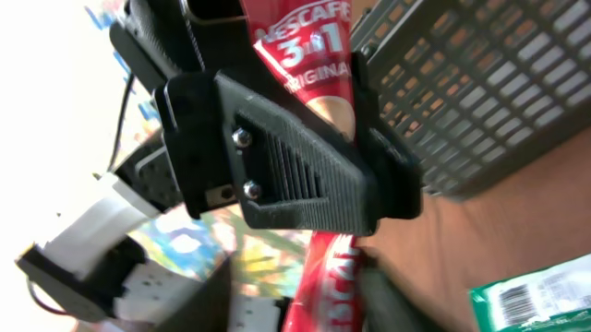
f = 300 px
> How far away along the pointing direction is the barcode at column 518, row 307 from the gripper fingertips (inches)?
6
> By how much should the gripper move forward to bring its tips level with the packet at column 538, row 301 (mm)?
138
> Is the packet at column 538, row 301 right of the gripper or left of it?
right
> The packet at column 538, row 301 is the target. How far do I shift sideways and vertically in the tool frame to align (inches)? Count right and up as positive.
(9, -7)
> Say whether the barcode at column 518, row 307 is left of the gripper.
no
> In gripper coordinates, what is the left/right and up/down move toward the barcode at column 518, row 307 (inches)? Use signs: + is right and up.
(9, -7)
